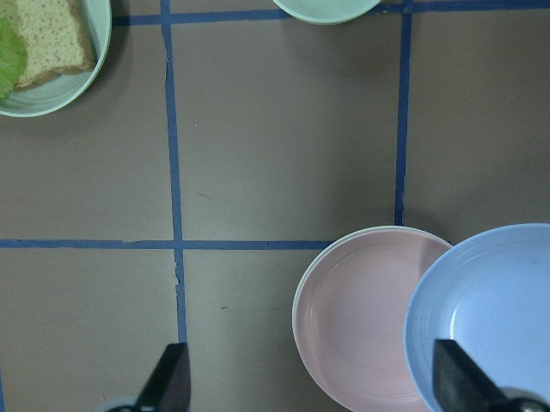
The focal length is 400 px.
Q: Depth to the pink plate at pixel (x=356, y=289), please. In m, please.
A: 0.434
Q: Depth to the blue plate at pixel (x=482, y=298), please. In m, please.
A: 0.363
Q: Could you work out how far sideways the hand must move to line up with the blue plate at pixel (x=482, y=298) in m?
A: 0.173 to the right
Q: Tell me the sideways offset of the pink plate at pixel (x=356, y=289) relative to the end effector. In m, please.
A: 0.071 to the right
